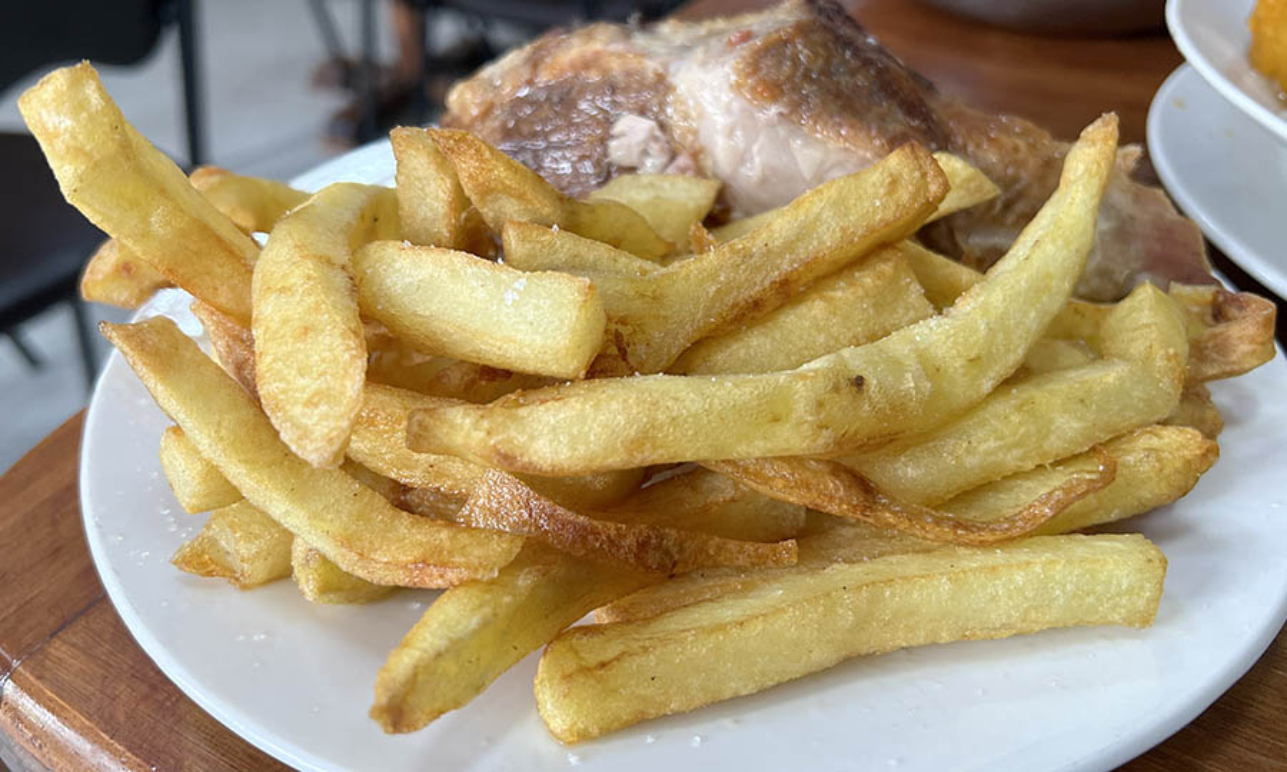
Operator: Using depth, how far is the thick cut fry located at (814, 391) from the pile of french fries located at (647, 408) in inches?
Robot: about 1.0 in
